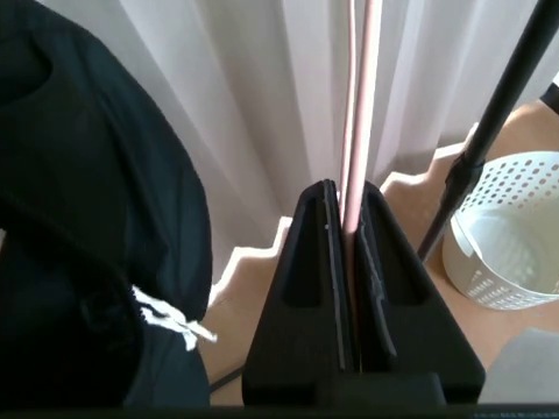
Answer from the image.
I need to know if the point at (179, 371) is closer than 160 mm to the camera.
no
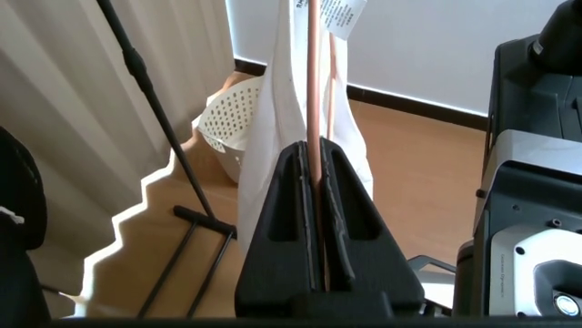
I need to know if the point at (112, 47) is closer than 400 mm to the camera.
no
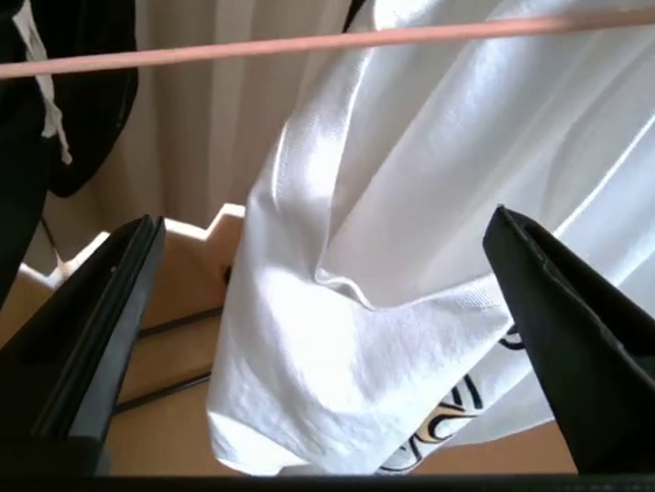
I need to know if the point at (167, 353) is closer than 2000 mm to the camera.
yes
